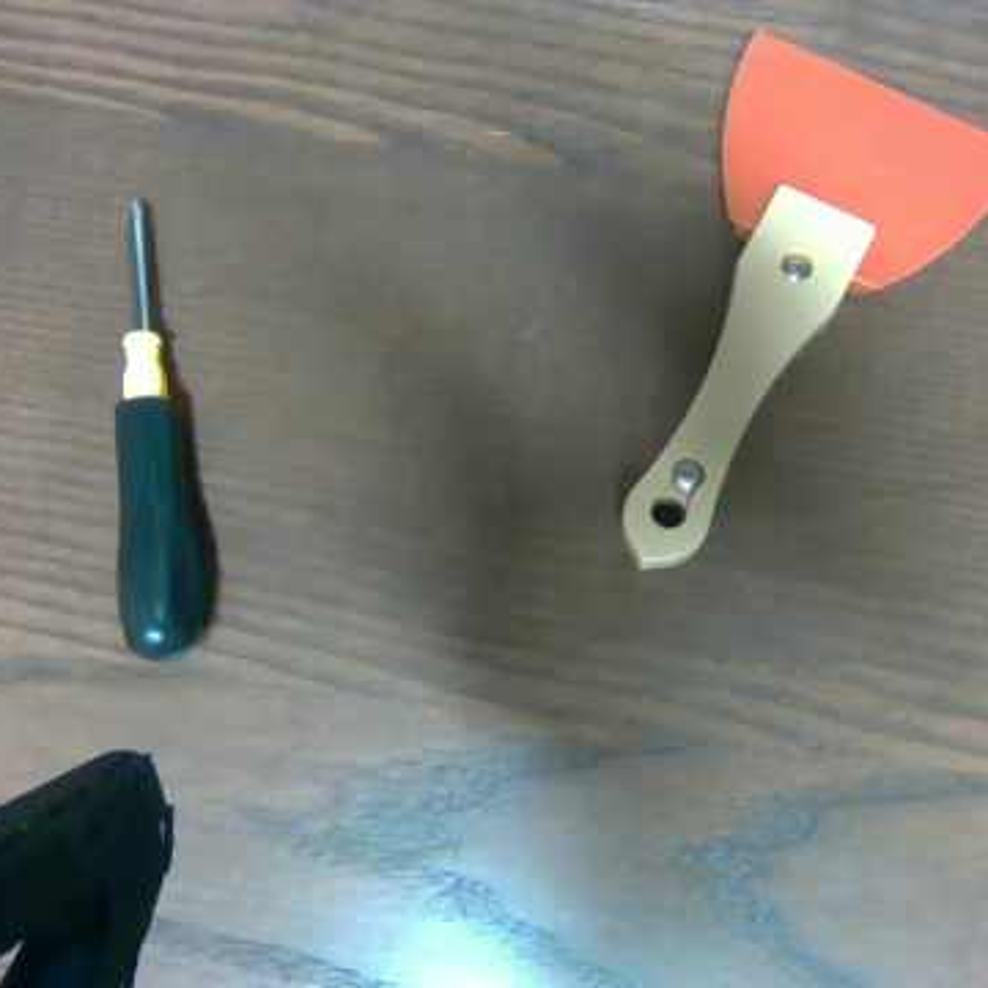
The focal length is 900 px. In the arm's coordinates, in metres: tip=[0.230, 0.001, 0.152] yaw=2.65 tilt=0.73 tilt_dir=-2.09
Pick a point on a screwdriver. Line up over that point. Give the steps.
Screwdriver: at (163, 536)
Going straight down, the gripper lands at: (584, 768)
Offset right in the picture ≈ -0.121 m
Offset up in the picture ≈ 0.062 m
Picture right, in the arm's axes = (cos(yaw), sin(yaw)) = (cos(2.65), sin(2.65)) = (-0.882, 0.472)
Picture up, in the arm's axes = (-sin(yaw), cos(yaw)) = (-0.472, -0.882)
Move = offset right * picture right + offset up * picture up = -0.121 * (-0.882, 0.472) + 0.062 * (-0.472, -0.882) = (0.077, -0.112) m
Target = tip + move = (0.230, 0.001) + (0.077, -0.112) = (0.307, -0.111) m
Distance to move = sqrt(0.077^2 + (-0.112)^2) = 0.136 m
Lined up to begin with (within 0.02 m)? 0.136 >= 0.02, so no
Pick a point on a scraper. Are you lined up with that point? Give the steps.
Scraper: at (863, 177)
Going straight down, the gripper lands at: (584, 768)
Offset right in the picture ≈ 0.088 m
Offset up in the picture ≈ 0.185 m
Picture right, in the arm's axes = (cos(yaw), sin(yaw)) = (cos(2.65), sin(2.65)) = (-0.882, 0.472)
Picture up, in the arm's axes = (-sin(yaw), cos(yaw)) = (-0.472, -0.882)
Move = offset right * picture right + offset up * picture up = 0.088 * (-0.882, 0.472) + 0.185 * (-0.472, -0.882) = (-0.165, -0.122) m
Target = tip + move = (0.230, 0.001) + (-0.165, -0.122) = (0.065, -0.121) m
Distance to move = sqrt((-0.165)^2 + (-0.122)^2) = 0.205 m
Lined up (within 0.02 m)? 0.205 >= 0.02, so no
